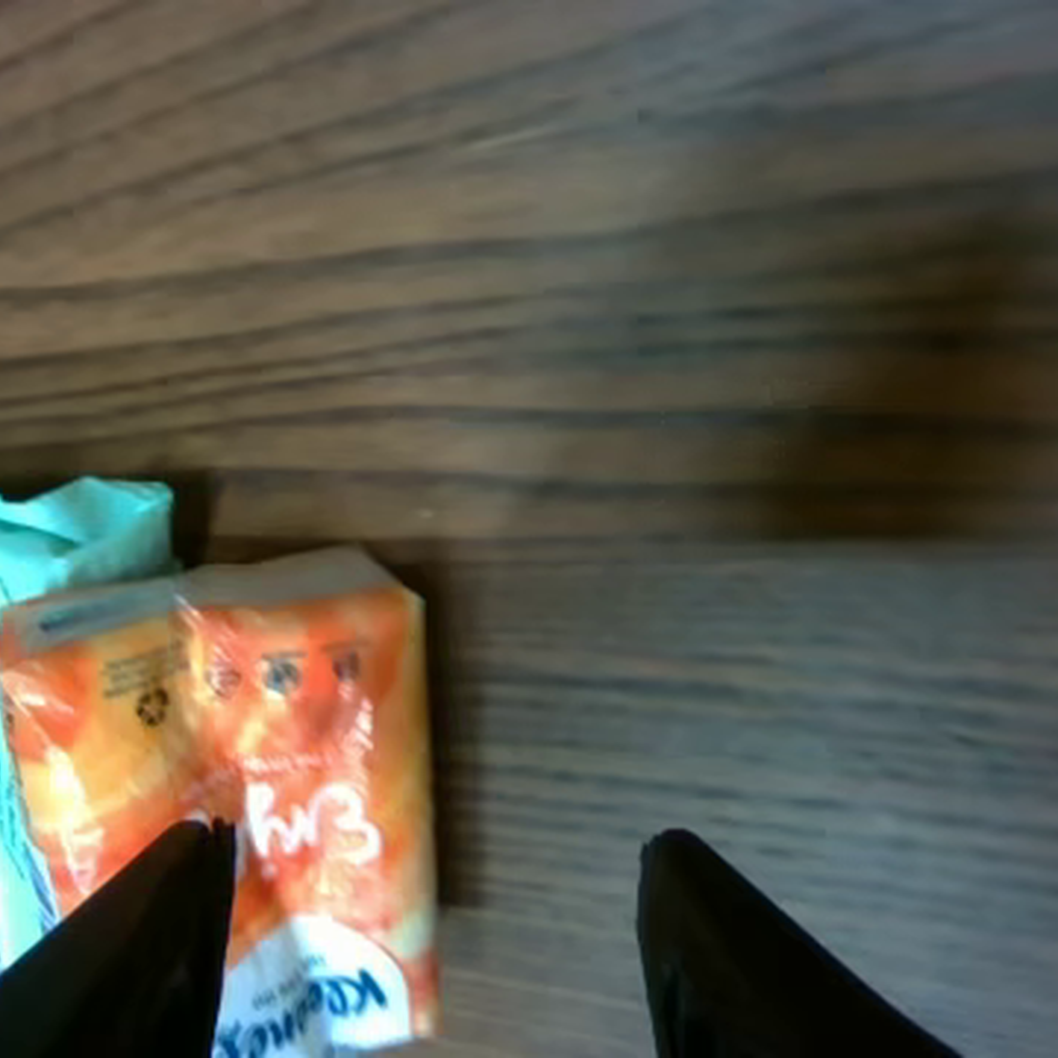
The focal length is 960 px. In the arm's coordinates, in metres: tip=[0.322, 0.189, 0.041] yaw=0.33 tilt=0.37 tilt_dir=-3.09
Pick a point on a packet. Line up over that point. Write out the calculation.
Packet: at (210, 689)
Where the gripper would land: (560, 662)
Offset right in the image ≈ -0.036 m
Offset up in the image ≈ 0.006 m, after correcting for the viewing angle (in raw pixels, the point is below the landing spot)
Image right, in the arm's axes = (cos(yaw), sin(yaw)) = (cos(0.33), sin(0.33)) = (0.946, 0.324)
Image up, in the arm's axes = (-sin(yaw), cos(yaw)) = (-0.324, 0.946)
Move = offset right * image right + offset up * image up = -0.036 * (0.946, 0.324) + 0.006 * (-0.324, 0.946) = (-0.036, -0.006) m
New position = tip + move = (0.322, 0.189) + (-0.036, -0.006) = (0.286, 0.183) m
Distance to move = sqrt((-0.036)^2 + (-0.006)^2) = 0.036 m
Lined up to begin with (within 0.02 m)? 0.036 >= 0.02, so no
